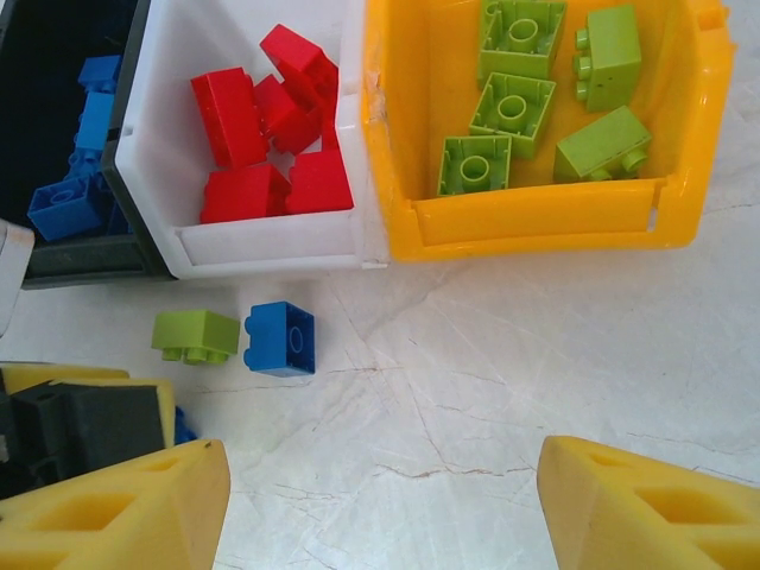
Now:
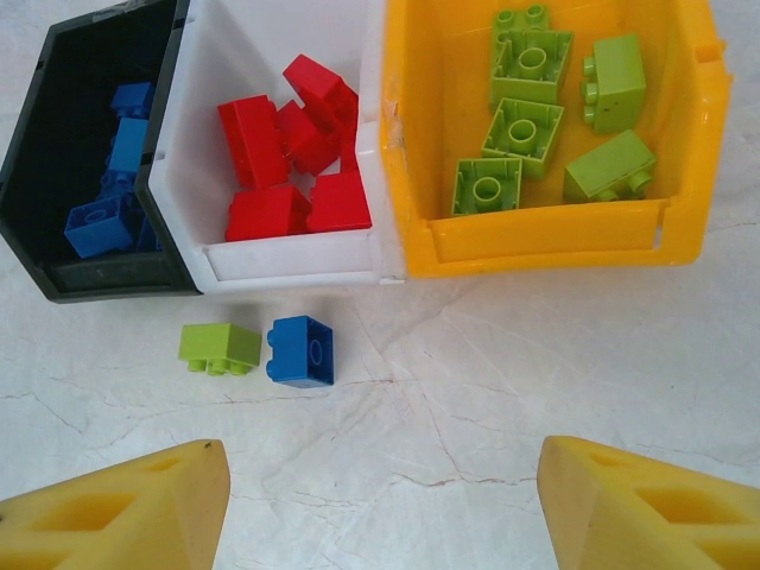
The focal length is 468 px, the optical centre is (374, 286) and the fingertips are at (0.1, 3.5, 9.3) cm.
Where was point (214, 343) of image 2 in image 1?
[189, 331]
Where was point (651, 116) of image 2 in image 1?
[646, 92]
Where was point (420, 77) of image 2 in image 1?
[405, 49]
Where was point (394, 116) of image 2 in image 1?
[377, 89]
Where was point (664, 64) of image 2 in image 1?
[662, 36]
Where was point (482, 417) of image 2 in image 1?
[469, 406]
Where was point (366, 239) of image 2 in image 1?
[347, 220]
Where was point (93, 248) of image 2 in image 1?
[59, 231]
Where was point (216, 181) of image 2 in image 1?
[190, 159]
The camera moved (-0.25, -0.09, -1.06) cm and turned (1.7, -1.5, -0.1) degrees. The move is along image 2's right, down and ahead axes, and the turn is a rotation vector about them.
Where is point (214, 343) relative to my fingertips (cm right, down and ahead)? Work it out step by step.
Same point in image 1: (189, 331)
Lens distortion: small
Without the rotation = (189, 331) rotated by (-1.7, 1.5, 0.1) degrees = (202, 344)
Disparity in x = 202 − 214 = -12 px
Pixels from centre = 202 − 374 = -172 px
Depth = (focal length × move right − pixels from centre × move ahead) / disparity = (468 × (-0.25) − (-172) × (-1.06)) / (-12) = (-117 − 182.32) / (-12) = -299.32 / (-12) = 24.9 cm
Right of the camera = (x − centre x) × depth / focal length = (214 − 374) × 24.9 / 468 = -8.5 cm
Down from the camera = (y − centre y) × depth / focal length = (343 − 286) × 24.9 / 468 = 3.0 cm
Offset = (right, down, depth) − fingertips = (-8.5, 3.0, 24.9) − (0.1, 3.5, 9.3) = (-8.6, -0.5, 15.6) cm
Between the fingers? no
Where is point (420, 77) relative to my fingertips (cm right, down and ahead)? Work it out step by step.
Same point in image 1: (405, 49)
Lens distortion: small, but there's too little parallax to triangulate reliably
Depth by eye ≈ 22.9 cm
Right of the camera = (x − centre x) × depth / focal length = (420 − 374) × 22.9 / 468 = 2.3 cm
Down from the camera = (y − centre y) × depth / focal length = (77 − 286) × 22.9 / 468 = -10.2 cm
Offset = (right, down, depth) − fingertips = (2.3, -10.2, 22.9) − (0.1, 3.5, 9.3) = (2.2, -13.7, 13.6) cm
Between the fingers? no
